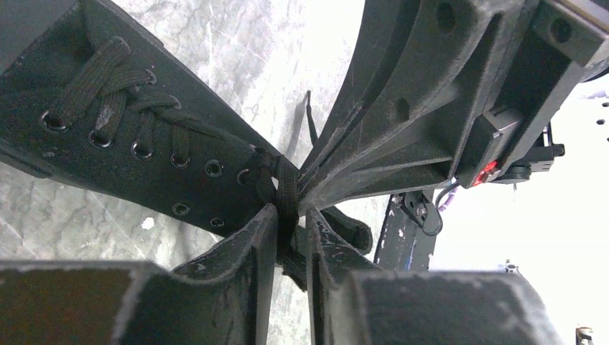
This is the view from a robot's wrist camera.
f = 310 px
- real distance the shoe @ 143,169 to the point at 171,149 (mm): 15
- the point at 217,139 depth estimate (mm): 147
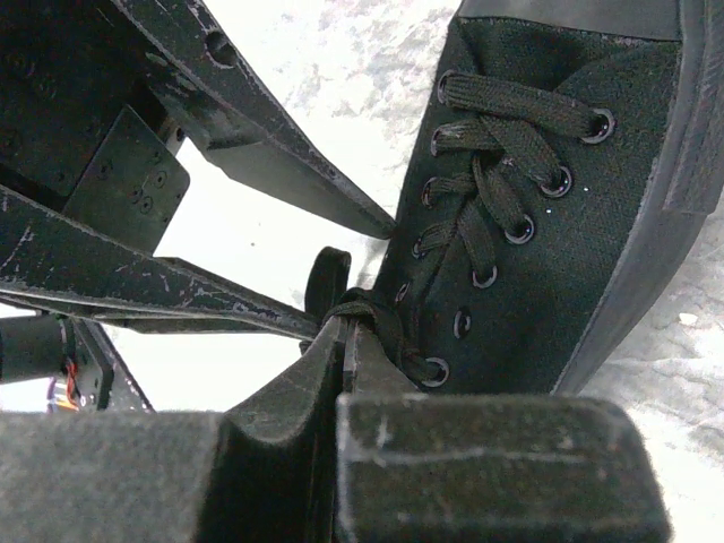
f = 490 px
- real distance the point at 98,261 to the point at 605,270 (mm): 127
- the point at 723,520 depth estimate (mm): 139
